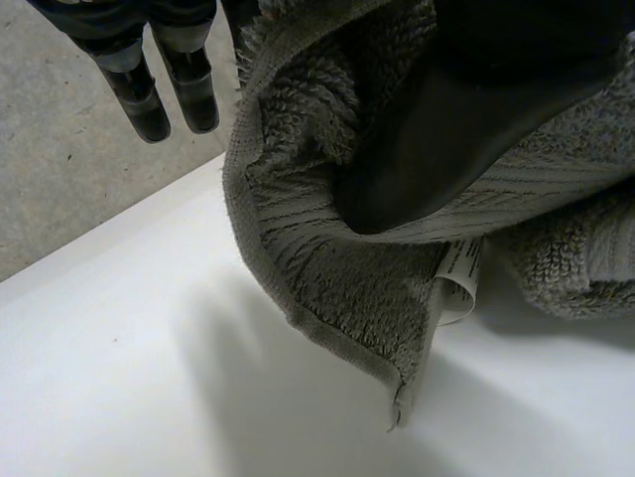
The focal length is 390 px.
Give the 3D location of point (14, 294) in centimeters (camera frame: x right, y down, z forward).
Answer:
(-38.5, 6.7, 48.9)

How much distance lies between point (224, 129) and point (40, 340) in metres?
0.40

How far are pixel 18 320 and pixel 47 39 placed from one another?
0.35 m

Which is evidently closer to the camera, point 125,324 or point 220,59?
point 125,324

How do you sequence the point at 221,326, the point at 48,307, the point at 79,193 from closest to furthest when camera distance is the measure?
the point at 221,326 < the point at 48,307 < the point at 79,193

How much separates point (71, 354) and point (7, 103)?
1.159 feet

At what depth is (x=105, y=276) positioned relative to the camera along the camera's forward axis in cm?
44.6

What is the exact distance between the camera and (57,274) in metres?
0.49

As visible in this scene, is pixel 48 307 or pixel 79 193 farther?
pixel 79 193

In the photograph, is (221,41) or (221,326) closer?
(221,326)

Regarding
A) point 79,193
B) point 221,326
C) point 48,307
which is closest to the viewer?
point 221,326

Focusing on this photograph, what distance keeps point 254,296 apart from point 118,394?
0.13 m

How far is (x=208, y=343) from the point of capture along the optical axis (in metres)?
0.31

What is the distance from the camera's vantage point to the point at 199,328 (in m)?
0.32

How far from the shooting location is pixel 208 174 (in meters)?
0.59

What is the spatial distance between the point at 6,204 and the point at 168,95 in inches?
10.38

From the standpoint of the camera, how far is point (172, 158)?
1.999 feet

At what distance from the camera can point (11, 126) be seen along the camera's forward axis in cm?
49.8

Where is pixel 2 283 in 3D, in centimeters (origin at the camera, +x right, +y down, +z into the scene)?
(-43.3, 5.7, 52.8)

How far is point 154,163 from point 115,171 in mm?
56

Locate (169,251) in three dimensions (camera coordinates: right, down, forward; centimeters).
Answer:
(-17.0, 1.1, 44.2)

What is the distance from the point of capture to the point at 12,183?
1.685 ft

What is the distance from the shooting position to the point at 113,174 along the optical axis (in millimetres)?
573
